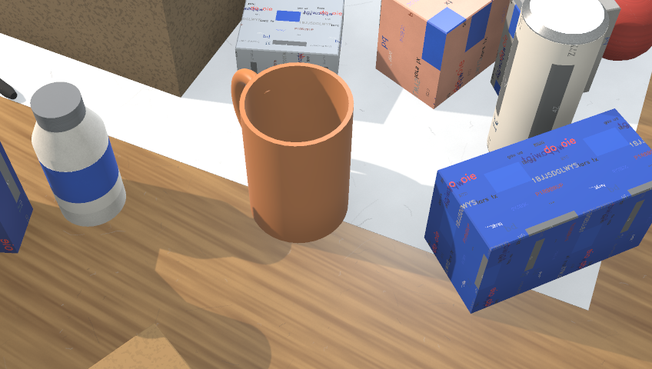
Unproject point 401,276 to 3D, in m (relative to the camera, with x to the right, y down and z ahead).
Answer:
(0.050, 0.061, 0.526)

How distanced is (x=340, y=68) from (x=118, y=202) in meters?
0.210

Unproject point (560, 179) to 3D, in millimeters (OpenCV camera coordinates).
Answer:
(142, -3, 480)

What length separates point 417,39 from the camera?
0.582 metres

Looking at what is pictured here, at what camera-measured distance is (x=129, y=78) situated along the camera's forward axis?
24.86 inches

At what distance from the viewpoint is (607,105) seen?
2.037 ft

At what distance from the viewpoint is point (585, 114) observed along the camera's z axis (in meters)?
0.615

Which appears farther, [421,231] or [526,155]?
[421,231]

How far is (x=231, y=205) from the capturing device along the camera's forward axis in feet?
1.835

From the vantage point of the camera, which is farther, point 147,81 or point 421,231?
point 147,81

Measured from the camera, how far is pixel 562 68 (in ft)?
1.607

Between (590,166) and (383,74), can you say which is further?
(383,74)

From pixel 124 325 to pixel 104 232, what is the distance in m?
0.075

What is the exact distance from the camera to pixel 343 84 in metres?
0.490

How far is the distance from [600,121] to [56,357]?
1.220ft

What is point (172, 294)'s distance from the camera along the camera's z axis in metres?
0.516

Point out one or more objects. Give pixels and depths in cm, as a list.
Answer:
- can (547, 68): 49.2 cm
- box (290, 34): 62.5 cm
- mug (295, 172): 47.9 cm

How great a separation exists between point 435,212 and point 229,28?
0.259 meters
